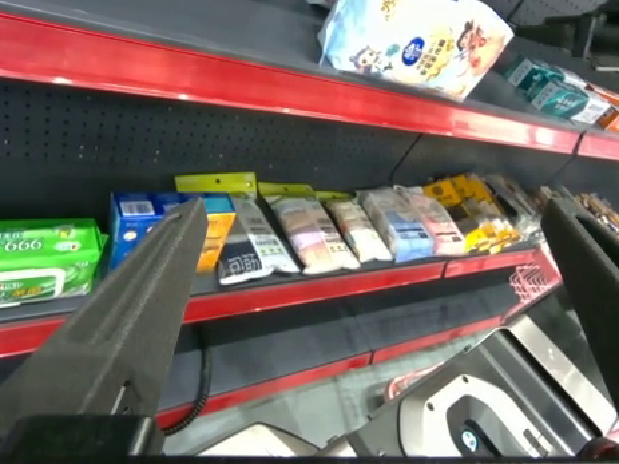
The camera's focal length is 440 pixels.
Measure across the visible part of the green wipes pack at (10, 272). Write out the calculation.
True size ≈ 11.2 cm
Endpoints: (8, 221), (12, 305)
Size in the image = √((12 − 8)² + (305 − 221)²) = 84 px
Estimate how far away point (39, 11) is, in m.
0.292
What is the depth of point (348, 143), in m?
0.959
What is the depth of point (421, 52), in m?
0.474
